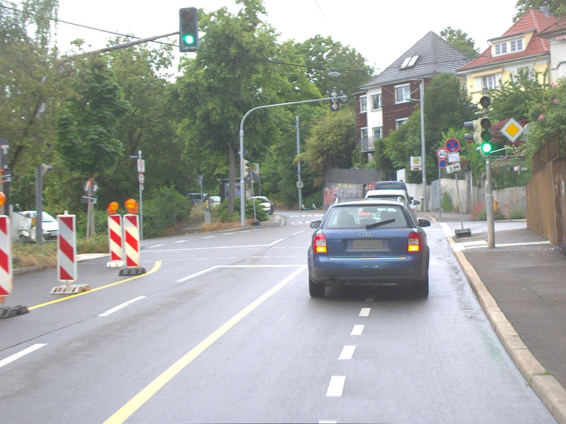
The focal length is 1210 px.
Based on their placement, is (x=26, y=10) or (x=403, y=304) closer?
(x=403, y=304)

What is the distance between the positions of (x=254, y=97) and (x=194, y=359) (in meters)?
49.1

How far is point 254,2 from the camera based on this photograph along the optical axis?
201 ft

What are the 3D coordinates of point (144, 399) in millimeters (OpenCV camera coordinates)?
(-1039, 1403, 9119)

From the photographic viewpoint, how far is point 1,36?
3455cm

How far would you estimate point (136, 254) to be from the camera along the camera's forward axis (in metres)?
27.4

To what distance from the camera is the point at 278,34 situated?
68277 millimetres

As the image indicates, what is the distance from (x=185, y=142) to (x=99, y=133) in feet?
86.2

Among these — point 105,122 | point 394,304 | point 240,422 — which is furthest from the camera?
point 105,122

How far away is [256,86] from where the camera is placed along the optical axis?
66578 mm

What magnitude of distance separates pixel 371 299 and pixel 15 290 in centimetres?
495

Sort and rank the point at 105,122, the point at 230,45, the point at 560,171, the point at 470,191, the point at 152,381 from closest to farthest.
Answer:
1. the point at 152,381
2. the point at 560,171
3. the point at 105,122
4. the point at 230,45
5. the point at 470,191

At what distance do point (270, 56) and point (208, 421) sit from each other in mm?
51405

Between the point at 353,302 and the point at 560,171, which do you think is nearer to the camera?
the point at 353,302

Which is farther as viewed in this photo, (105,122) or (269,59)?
(269,59)

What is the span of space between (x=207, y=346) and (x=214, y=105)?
1848 inches

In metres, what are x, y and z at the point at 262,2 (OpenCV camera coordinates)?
(-1.03, -10.43, 60.72)

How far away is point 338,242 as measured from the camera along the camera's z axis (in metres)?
16.3

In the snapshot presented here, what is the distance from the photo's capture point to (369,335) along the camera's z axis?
524 inches

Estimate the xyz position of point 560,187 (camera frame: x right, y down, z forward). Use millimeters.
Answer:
(6495, -564, 28379)

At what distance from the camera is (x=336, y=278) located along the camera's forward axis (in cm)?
1634

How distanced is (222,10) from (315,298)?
141 feet

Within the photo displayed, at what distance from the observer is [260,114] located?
60082 millimetres
